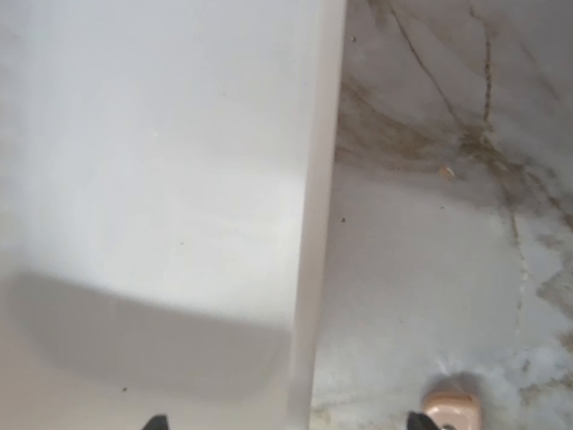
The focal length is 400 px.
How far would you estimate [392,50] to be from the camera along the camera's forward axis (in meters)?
0.148

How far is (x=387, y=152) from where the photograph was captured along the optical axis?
0.498 ft

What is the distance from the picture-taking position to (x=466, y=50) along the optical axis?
14.3 cm

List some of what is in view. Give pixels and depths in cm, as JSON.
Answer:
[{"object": "white box", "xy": [66, 99], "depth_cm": 18.2}]

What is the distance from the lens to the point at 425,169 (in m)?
0.150

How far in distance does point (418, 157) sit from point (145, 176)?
0.372 ft

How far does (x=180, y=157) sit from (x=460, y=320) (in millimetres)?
127

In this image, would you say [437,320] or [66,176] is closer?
[437,320]

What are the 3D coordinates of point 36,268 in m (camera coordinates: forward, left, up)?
(0.194, 0.118, -0.023)

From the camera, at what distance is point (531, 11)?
13.8cm

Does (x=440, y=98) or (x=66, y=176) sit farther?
(x=66, y=176)

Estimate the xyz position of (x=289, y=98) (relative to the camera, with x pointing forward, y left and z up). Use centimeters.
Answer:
(15.5, -0.1, 4.2)

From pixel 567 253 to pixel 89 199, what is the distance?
7.66 inches

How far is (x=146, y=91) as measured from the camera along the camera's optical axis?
0.172m

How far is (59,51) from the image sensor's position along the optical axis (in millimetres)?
180

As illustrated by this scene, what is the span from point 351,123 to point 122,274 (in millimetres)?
118

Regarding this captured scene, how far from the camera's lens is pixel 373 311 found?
16.0cm
